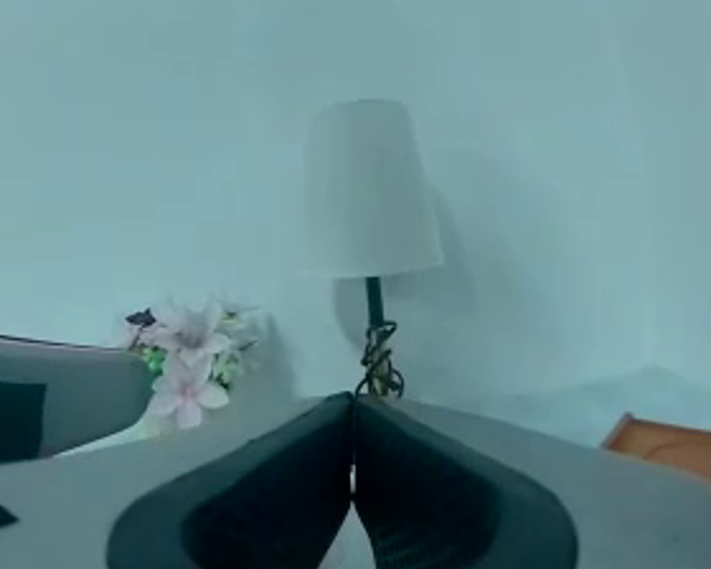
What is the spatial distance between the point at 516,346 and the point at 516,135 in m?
0.283

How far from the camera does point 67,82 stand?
1.540ft

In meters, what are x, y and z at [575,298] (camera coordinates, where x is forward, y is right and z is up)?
(0.488, 0.299, -0.026)

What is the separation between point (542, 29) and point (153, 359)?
64.1cm

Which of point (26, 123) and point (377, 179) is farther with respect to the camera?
point (26, 123)

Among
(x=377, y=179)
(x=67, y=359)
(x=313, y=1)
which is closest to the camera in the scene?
(x=67, y=359)

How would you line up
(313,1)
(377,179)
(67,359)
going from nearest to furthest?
(67,359) < (377,179) < (313,1)

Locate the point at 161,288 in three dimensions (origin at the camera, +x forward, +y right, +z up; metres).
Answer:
(0.500, -0.266, -0.011)

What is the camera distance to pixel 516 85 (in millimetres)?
453

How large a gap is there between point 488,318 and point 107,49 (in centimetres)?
68.7

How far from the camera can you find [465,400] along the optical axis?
0.509 metres

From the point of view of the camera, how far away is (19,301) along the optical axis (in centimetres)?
51.3

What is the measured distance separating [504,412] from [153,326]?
0.421m

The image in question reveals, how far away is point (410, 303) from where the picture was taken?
497mm

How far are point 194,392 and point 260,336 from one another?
0.172m

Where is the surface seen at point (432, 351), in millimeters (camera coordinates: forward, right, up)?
(504, 101, -90)

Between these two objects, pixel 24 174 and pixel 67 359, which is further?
pixel 24 174

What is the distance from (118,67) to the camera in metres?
0.464

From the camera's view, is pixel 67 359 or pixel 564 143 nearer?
pixel 67 359

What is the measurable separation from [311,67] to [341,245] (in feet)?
0.907

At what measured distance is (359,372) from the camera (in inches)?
20.13

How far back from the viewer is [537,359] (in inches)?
19.67

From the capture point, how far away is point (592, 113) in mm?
453
